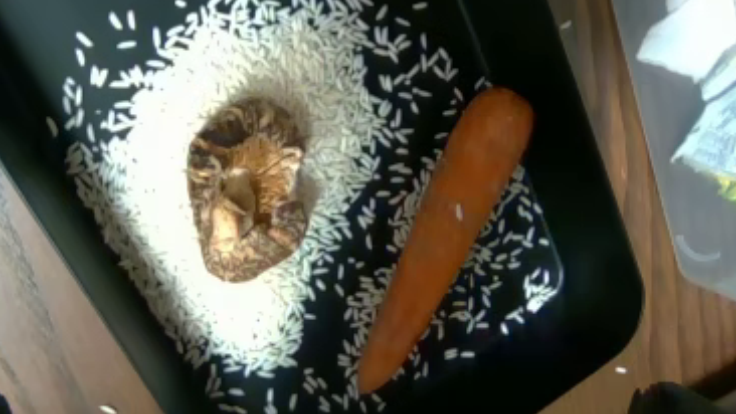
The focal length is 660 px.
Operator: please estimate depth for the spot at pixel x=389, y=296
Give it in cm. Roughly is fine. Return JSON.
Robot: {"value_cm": 27}
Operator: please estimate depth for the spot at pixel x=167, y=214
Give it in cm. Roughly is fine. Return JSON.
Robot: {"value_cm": 24}
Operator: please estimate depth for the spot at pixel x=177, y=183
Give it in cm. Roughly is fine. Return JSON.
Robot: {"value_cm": 24}
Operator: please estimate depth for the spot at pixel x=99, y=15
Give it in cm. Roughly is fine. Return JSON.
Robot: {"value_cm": 22}
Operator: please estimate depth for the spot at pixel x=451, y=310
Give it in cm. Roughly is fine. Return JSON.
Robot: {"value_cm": 30}
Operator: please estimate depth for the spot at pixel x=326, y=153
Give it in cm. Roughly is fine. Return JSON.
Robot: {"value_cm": 26}
